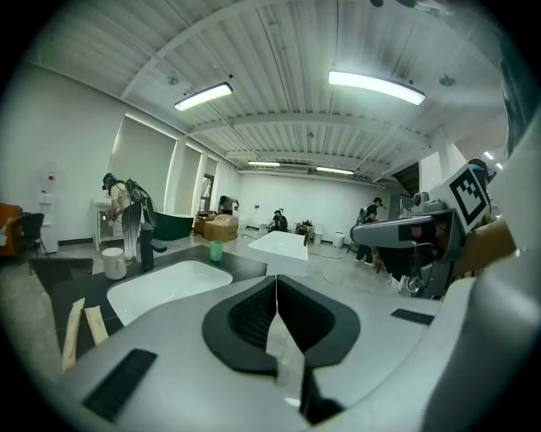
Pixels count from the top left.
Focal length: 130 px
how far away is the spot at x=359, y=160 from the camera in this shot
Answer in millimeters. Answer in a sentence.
Along the camera's viewing axis, the spot at x=359, y=160 is 3148 millimeters out.

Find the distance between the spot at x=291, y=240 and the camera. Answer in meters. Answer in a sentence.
The distance from the camera to the spot at x=291, y=240 is 2.205 meters.

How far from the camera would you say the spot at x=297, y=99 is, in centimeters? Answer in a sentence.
The spot at x=297, y=99 lies at roughly 164.7 centimeters from the camera.

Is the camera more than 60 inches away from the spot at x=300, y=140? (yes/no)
yes

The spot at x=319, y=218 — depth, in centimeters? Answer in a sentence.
The spot at x=319, y=218 is at a depth of 446.9 centimeters.

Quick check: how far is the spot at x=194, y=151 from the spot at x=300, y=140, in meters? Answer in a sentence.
The Euclidean distance from the spot at x=194, y=151 to the spot at x=300, y=140 measures 3.199 meters.

